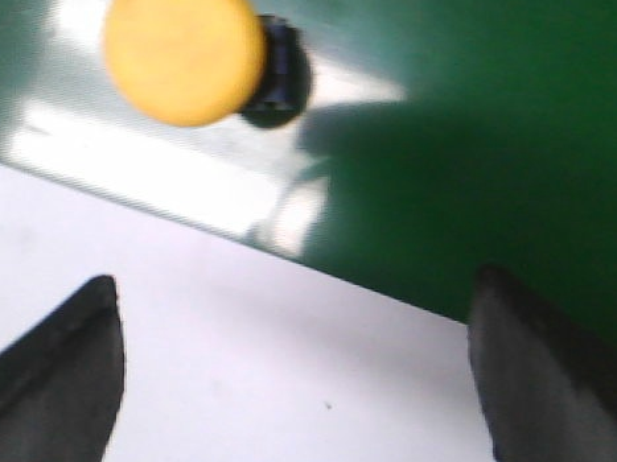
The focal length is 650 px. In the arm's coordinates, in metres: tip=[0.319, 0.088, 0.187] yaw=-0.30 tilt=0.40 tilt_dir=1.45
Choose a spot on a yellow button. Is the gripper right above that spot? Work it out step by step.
Yellow button: pixel (182, 27)
Where the gripper would land: (329, 247)
Gap right in the image ~ -0.027 m
Gap up in the image ~ 0.059 m
Image right, in the arm's axes = (cos(yaw), sin(yaw)) = (cos(-0.30), sin(-0.30)) = (0.955, -0.296)
Image up, in the arm's axes = (-sin(yaw), cos(yaw)) = (0.296, 0.955)
Move = gap right * image right + gap up * image up = -0.027 * (0.955, -0.296) + 0.059 * (0.296, 0.955) = (-0.008, 0.064) m
Goal = tip + move = (0.319, 0.088) + (-0.008, 0.064) = (0.311, 0.152) m
Distance to move = sqrt((-0.008)**2 + 0.064**2) = 0.064 m
Lined up (within 0.02 m)? 0.064 >= 0.02, so no
